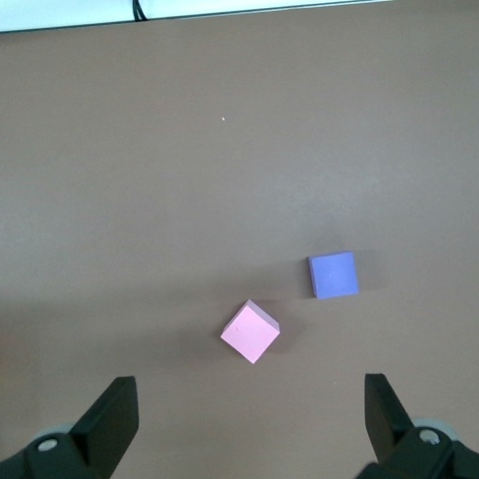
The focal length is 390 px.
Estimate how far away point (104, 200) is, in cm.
60.2
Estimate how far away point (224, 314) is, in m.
0.608
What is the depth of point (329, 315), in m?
0.610
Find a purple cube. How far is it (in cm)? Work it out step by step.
Position in the image: (332, 269)
Edge pixels: (312, 278), (355, 271)
Size in the image = sqrt((355 - 312)^2 + (278 - 271)^2) = 44 px
True size: about 6.2 cm
Depth = focal length * true size / size in the image = 390 * 6.2 / 44 = 55.0 cm
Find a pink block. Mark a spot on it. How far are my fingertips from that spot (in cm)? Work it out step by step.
Where the fingertips would meet: at (251, 381), depth: about 16.4 cm
Pink block: at (250, 331), depth: about 55.0 cm
Forward = object depth - fingertip depth = 55.0 - 16.4 = 38.6 cm
Right of the fingertips: about -2.6 cm
Down from the fingertips: about 6.9 cm
Distance = sqrt(forward^2 + right^2 + down^2) = sqrt(38.6^2 + (-2.6)^2 + 6.9^2) = 39.3 cm
